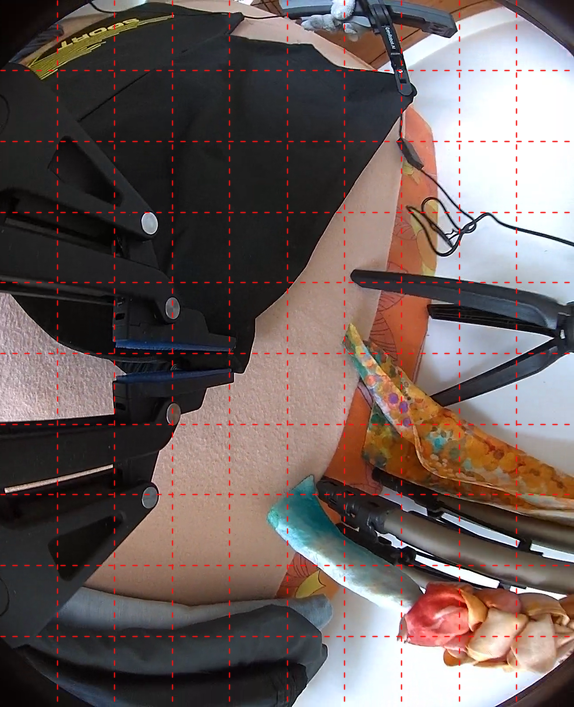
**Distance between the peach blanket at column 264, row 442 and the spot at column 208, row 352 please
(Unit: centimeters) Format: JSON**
{"estimate_cm": 6.3}

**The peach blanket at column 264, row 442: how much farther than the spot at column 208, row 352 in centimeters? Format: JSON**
{"estimate_cm": 3.6}

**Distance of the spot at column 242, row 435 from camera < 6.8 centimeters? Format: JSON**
{"estimate": false}

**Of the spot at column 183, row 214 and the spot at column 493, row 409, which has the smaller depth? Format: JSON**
{"estimate": "spot at column 183, row 214"}

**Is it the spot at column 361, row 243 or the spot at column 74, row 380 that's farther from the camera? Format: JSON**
{"estimate": "spot at column 361, row 243"}

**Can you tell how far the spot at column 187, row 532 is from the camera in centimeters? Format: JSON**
{"estimate_cm": 11.6}

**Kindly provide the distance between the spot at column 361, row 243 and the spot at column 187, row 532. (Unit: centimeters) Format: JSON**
{"estimate_cm": 21.6}

